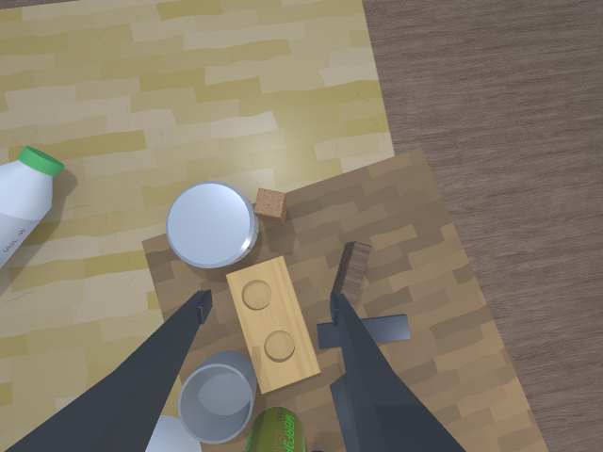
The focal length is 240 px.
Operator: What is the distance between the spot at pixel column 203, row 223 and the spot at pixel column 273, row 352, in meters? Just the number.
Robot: 0.14
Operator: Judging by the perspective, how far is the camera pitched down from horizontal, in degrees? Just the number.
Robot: 83
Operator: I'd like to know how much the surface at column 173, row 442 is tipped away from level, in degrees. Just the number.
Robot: 85
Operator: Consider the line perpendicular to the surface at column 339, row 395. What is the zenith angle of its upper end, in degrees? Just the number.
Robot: 90
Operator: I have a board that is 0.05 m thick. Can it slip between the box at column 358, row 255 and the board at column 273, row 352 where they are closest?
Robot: No
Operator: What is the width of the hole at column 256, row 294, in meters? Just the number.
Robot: 0.03
